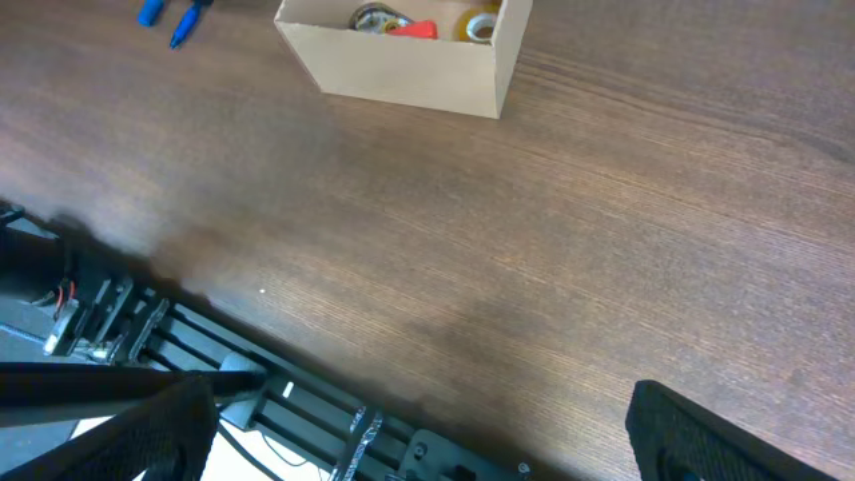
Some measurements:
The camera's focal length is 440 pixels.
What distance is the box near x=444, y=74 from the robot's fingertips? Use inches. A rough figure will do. 12
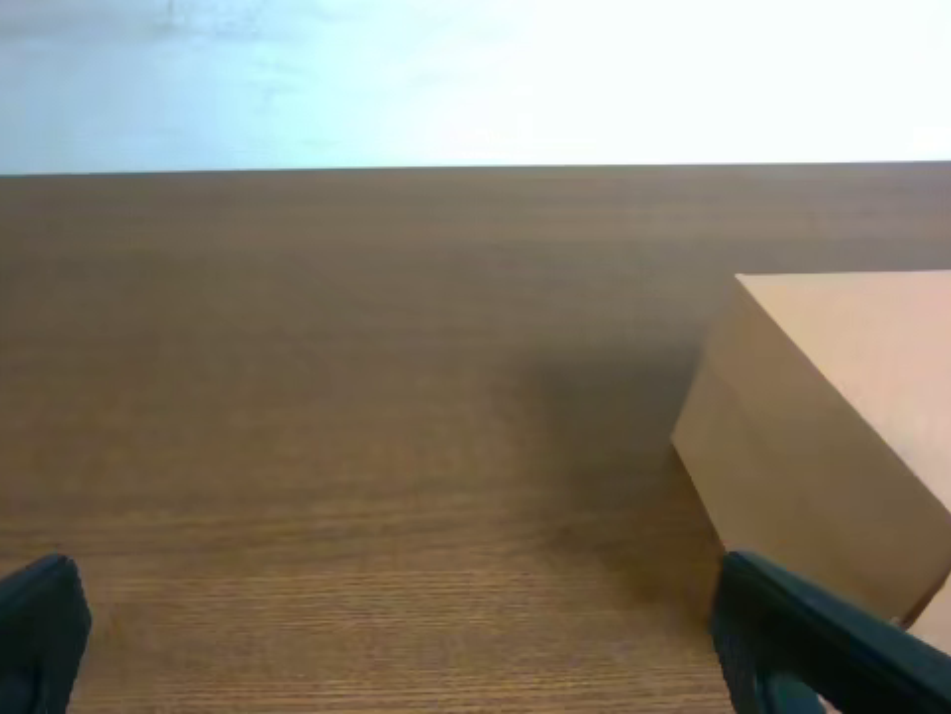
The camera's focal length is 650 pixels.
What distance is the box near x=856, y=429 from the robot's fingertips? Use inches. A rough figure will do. 7
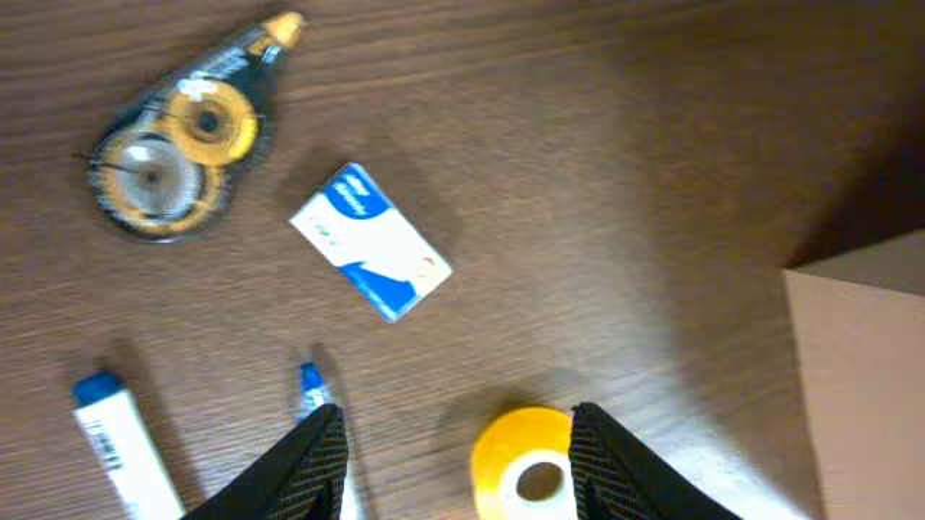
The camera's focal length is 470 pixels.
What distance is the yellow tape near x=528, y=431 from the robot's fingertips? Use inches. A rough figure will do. 4
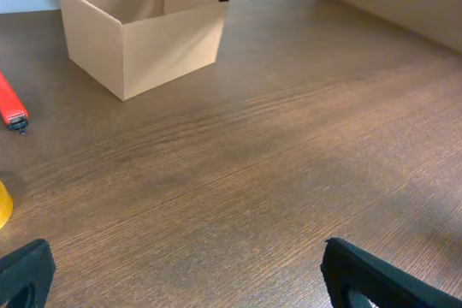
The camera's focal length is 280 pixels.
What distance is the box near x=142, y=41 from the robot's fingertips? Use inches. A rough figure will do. 12
